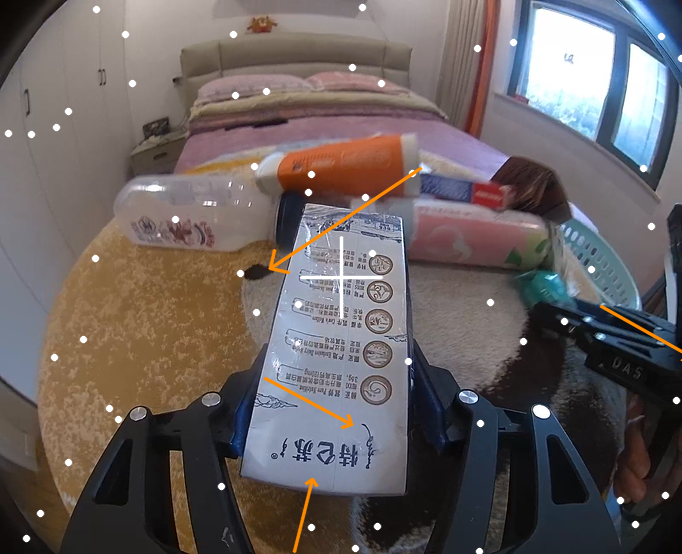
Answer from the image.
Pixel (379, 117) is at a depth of 1.35 m.
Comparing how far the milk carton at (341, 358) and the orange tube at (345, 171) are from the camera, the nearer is the milk carton.
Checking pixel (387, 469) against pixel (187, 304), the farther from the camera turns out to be pixel (187, 304).
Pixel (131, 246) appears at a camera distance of 0.19 m.
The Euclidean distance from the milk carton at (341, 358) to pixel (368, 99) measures 1.68 m.
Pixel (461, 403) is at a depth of 0.07 m.
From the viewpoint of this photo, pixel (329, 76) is 1.31 m away.
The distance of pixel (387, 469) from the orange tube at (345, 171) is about 0.17 m.
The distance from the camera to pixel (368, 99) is 1.32 m.
